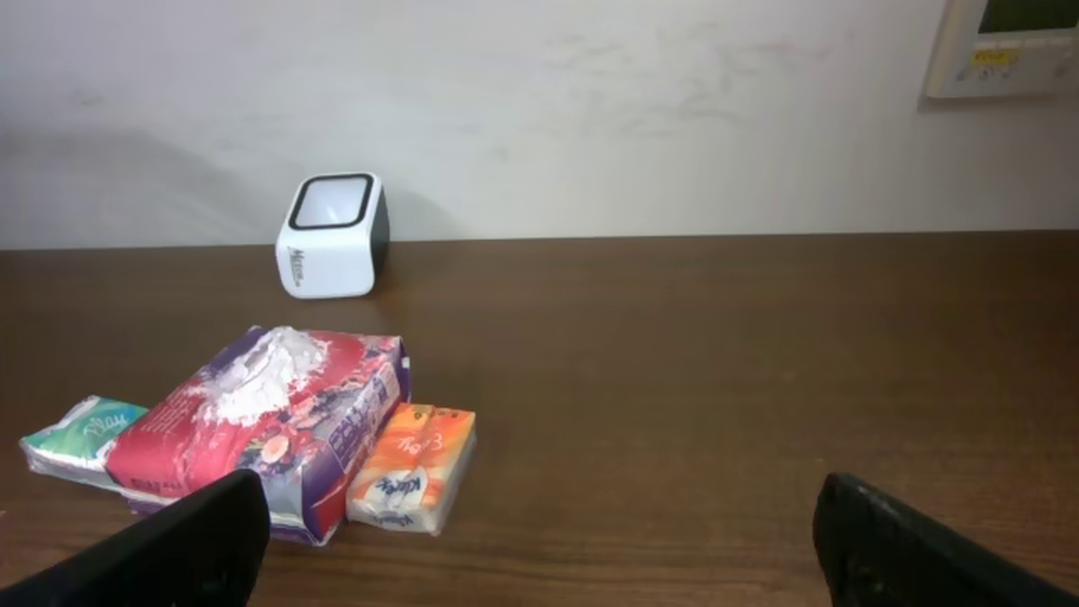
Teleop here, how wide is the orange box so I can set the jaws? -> 2 inches.
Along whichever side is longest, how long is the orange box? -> 3 inches.
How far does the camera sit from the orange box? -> 11 inches.
